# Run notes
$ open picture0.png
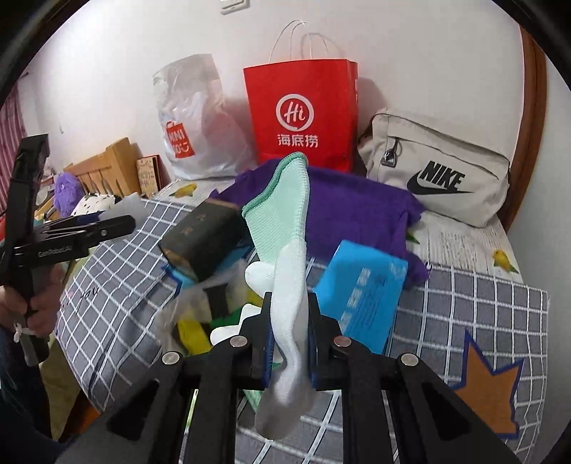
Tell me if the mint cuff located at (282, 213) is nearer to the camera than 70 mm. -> no
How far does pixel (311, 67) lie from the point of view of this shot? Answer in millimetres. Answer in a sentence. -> The camera sees pixel (311, 67) at a depth of 323 mm.
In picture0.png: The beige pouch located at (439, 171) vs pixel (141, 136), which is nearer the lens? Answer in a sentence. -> Looking at the beige pouch located at (439, 171) and pixel (141, 136), the camera sits closer to the beige pouch located at (439, 171).
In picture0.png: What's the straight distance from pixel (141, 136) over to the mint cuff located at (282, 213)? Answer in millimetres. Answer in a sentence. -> The vector from pixel (141, 136) to the mint cuff located at (282, 213) has a length of 1001 mm.
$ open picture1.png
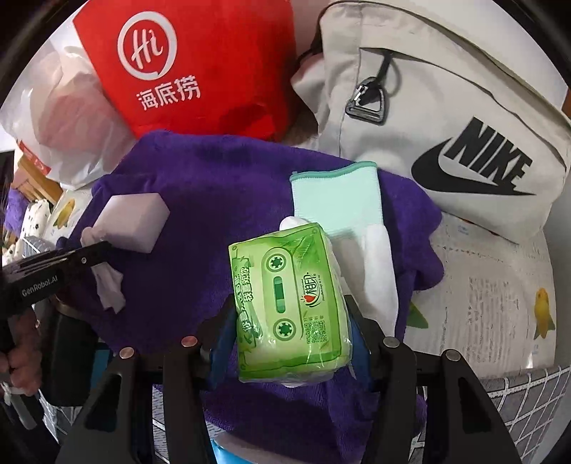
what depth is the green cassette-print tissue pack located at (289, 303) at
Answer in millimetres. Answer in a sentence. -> The estimated depth of the green cassette-print tissue pack located at (289, 303) from the camera is 95 mm.
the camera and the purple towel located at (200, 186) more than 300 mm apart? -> no
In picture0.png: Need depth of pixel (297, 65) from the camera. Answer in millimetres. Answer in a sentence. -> The estimated depth of pixel (297, 65) from the camera is 327 mm.
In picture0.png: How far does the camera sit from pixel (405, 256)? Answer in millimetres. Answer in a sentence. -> In camera coordinates, pixel (405, 256) has a depth of 269 mm.
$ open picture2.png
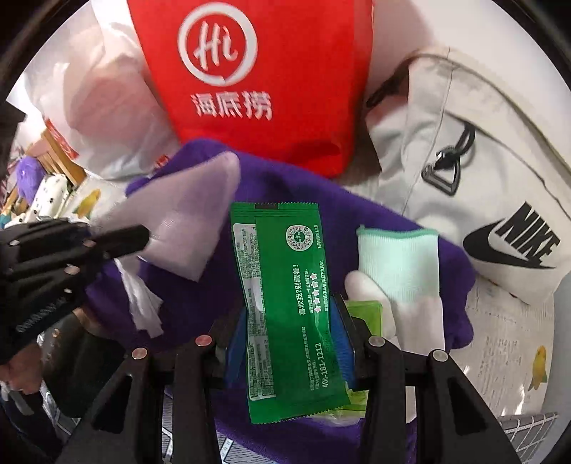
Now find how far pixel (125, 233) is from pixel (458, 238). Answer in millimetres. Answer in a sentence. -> The straight-line distance between pixel (458, 238) and pixel (125, 233) is 257 mm.
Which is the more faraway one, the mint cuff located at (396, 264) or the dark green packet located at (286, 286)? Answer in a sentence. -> For the mint cuff located at (396, 264) versus the dark green packet located at (286, 286), the deeper object is the mint cuff.
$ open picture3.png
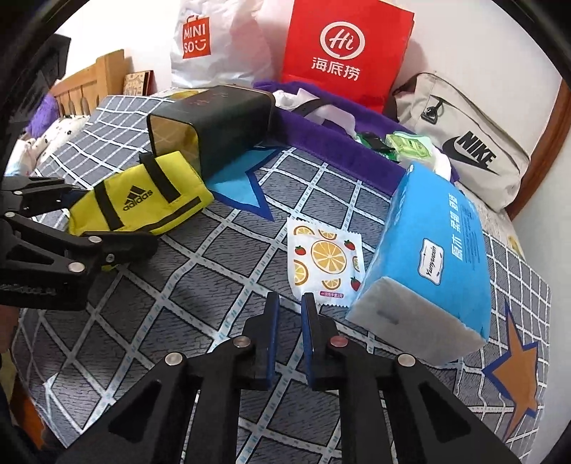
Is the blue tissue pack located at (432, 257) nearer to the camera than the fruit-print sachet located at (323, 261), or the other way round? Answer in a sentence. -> Of the fruit-print sachet located at (323, 261) and the blue tissue pack located at (432, 257), the camera is closer to the blue tissue pack.
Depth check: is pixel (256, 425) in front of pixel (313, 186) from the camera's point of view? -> yes
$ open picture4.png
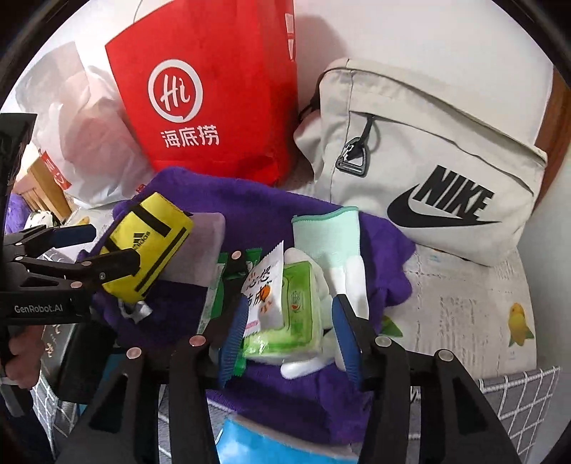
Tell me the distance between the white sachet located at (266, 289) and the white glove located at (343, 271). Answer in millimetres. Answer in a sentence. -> Taking depth into account, the white sachet located at (266, 289) and the white glove located at (343, 271) are 67 mm apart.
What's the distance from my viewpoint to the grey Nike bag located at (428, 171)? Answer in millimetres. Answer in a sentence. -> In this image, the depth of the grey Nike bag located at (428, 171) is roughly 170 mm.
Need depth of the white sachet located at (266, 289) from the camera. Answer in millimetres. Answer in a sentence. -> From the lens, the white sachet located at (266, 289) is about 143 mm away.
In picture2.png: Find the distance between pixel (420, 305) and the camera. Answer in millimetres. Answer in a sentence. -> Pixel (420, 305) lies at roughly 128 mm from the camera.
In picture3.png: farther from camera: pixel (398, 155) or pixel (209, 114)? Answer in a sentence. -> Checking pixel (398, 155) against pixel (209, 114), the farther from the camera turns out to be pixel (398, 155).
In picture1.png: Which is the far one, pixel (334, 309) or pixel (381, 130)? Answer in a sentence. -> Of pixel (334, 309) and pixel (381, 130), the one farther from the camera is pixel (381, 130).
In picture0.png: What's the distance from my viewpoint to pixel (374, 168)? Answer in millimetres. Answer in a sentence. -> In camera coordinates, pixel (374, 168) has a depth of 408 mm.
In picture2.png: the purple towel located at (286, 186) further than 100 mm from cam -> yes
